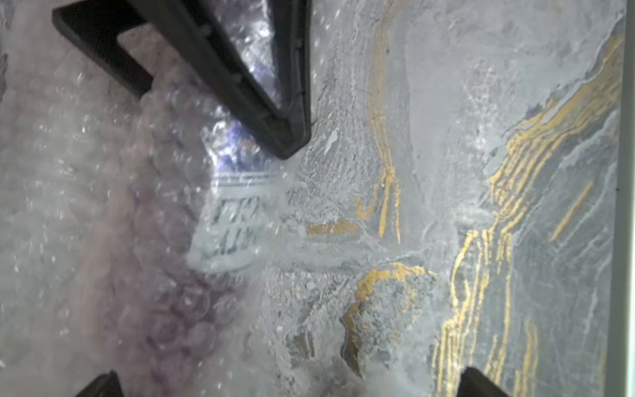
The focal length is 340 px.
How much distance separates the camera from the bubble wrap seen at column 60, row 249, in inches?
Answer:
6.4 inches
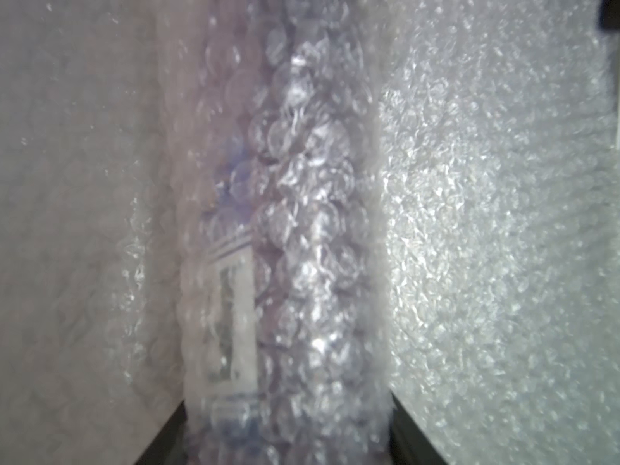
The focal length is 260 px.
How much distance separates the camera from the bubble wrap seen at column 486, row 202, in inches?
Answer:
5.7 inches
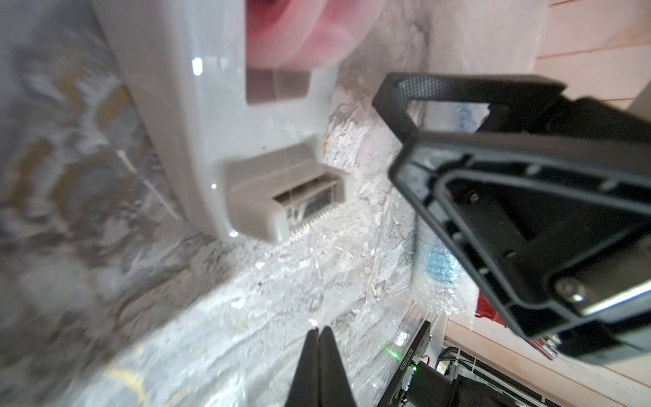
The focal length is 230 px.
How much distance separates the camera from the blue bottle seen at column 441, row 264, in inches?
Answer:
10.2 inches
